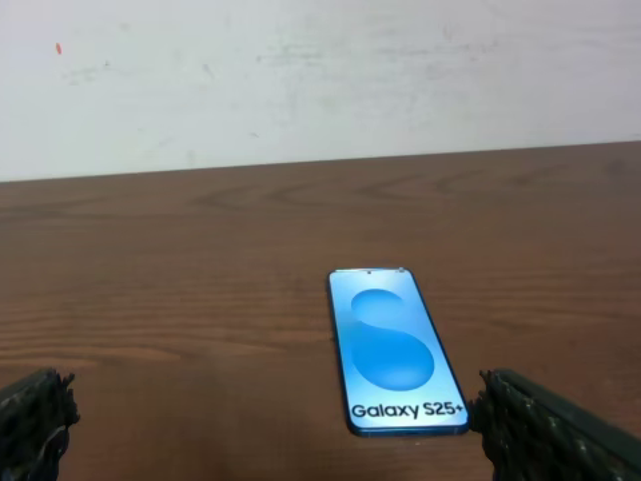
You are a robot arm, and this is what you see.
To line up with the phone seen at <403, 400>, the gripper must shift right.
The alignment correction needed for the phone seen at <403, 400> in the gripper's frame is 9 centimeters right and 14 centimeters down.
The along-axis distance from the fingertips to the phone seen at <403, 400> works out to 13 centimeters.
